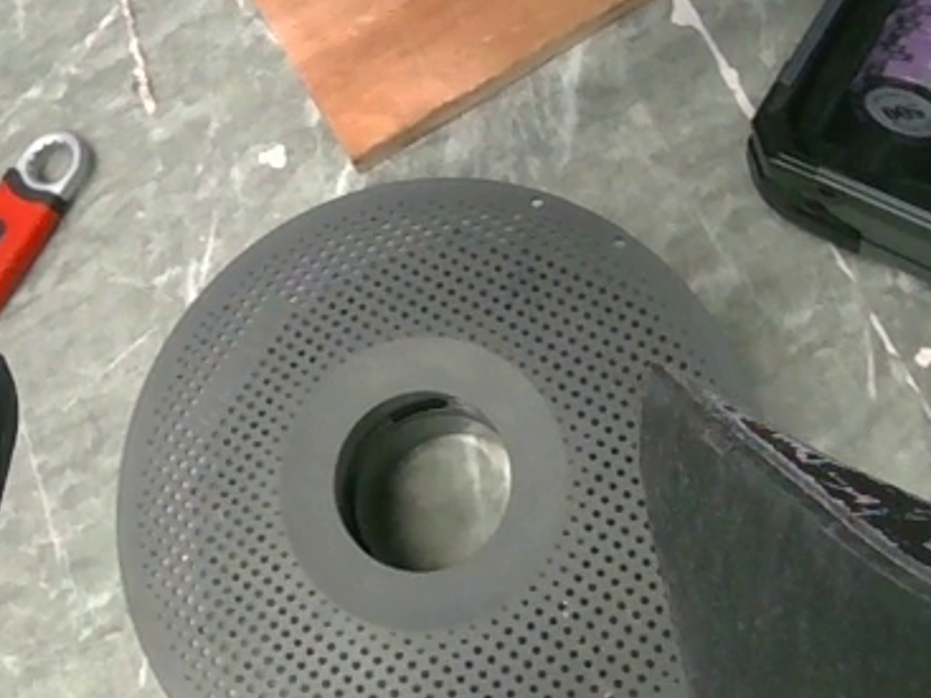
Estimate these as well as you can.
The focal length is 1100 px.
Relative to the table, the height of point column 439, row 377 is 0.066 m.
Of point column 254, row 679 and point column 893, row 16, point column 254, row 679 is higher.
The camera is 0.393 m above the table.
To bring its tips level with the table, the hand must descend 0.254 m.
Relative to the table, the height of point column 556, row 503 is 0.066 m.
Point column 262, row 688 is 0.067 m above the table.
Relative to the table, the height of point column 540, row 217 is 0.067 m.
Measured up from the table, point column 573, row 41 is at 0.000 m.
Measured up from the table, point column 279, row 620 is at 0.066 m.
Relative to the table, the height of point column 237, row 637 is 0.066 m.
